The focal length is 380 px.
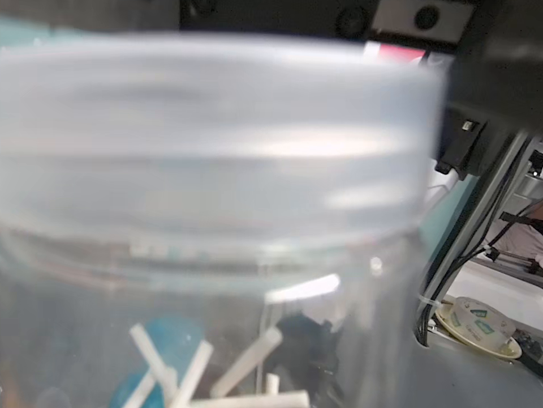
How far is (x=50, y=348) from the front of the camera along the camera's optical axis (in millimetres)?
51

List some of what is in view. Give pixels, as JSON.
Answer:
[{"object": "clear jar", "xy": [191, 313]}]

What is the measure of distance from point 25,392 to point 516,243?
62.79 inches

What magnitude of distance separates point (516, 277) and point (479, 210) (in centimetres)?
58.0

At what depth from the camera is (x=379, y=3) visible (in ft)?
0.353

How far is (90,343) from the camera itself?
0.051 m

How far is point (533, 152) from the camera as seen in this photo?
70.8 centimetres

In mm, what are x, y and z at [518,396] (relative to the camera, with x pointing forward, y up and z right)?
(720, -304, 397)

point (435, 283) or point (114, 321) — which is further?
point (435, 283)

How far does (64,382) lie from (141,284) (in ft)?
0.068

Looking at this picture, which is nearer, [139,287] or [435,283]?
[139,287]

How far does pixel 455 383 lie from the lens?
0.691m

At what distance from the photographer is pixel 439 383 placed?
26.61 inches

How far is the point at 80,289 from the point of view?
0.049 metres

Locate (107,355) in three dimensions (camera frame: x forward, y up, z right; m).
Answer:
(0.051, -0.021, -0.024)

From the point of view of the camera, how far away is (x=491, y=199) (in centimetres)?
71.3

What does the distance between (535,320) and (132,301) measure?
1097mm
